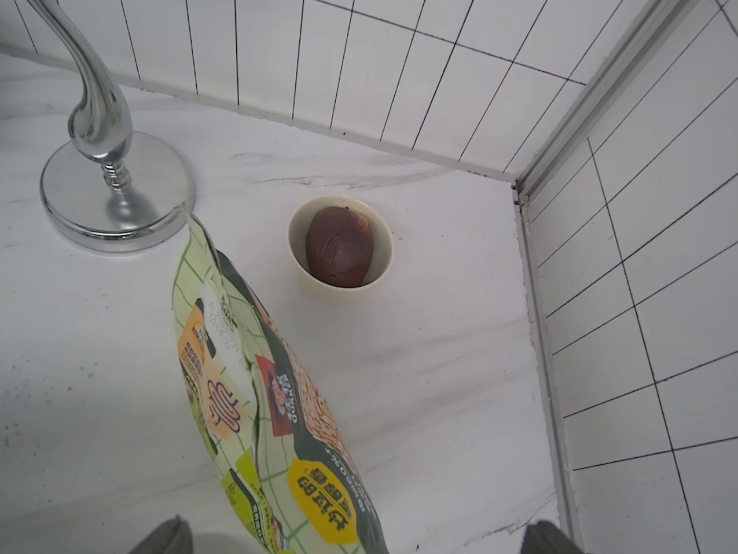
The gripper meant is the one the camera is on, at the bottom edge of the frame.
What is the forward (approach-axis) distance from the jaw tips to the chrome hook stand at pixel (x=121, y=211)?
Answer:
The forward distance from the fingertips along the tool axis to the chrome hook stand at pixel (x=121, y=211) is 348 mm.
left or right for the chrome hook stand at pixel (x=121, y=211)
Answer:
Relative to the gripper, the chrome hook stand at pixel (x=121, y=211) is on the left.
